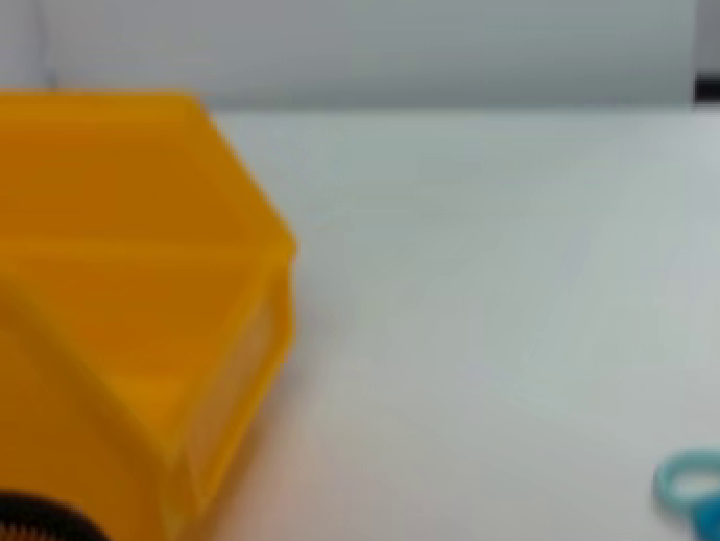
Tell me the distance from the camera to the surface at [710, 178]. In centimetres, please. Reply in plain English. Close to 63.8 centimetres.
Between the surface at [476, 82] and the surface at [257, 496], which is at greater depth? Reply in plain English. Probably the surface at [476, 82].
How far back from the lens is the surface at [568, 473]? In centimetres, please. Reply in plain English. Approximately 43.5 centimetres.
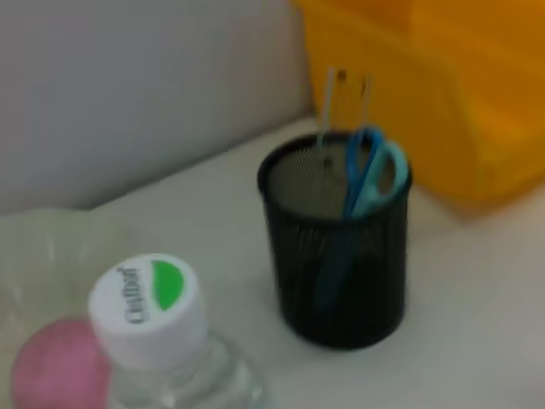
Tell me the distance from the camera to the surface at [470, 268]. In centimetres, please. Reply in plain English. Close to 43.8 centimetres.
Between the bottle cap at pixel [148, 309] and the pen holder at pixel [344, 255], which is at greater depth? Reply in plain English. Probably the pen holder.
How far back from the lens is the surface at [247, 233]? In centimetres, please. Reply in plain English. Approximately 48.8 centimetres.
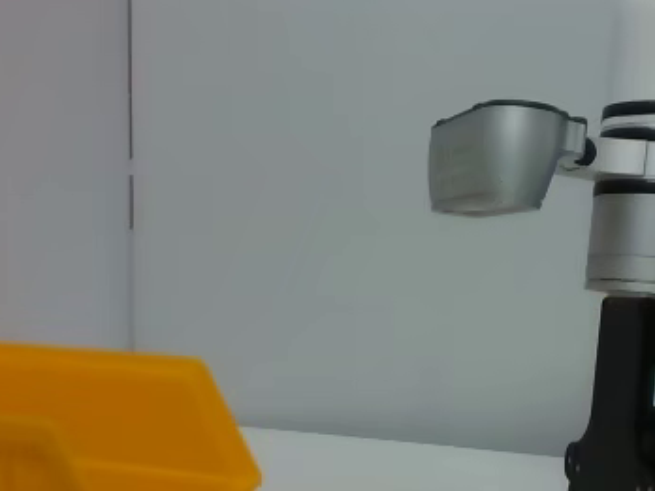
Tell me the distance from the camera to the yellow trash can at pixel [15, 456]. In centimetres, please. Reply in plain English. Close to 48.3 centimetres.
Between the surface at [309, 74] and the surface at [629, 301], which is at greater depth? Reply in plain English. Probably the surface at [309, 74].
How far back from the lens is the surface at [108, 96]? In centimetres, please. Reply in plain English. Approximately 90.7 centimetres.
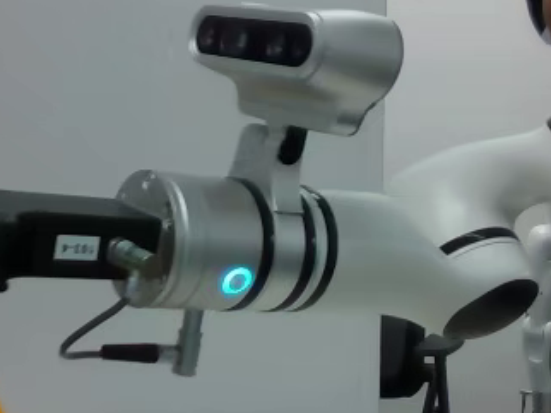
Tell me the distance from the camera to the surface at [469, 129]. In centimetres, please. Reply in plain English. Close to 253.6 centimetres.
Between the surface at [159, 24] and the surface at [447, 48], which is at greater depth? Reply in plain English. Probably the surface at [447, 48].
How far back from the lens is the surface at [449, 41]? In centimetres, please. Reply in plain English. Approximately 253.4 centimetres.
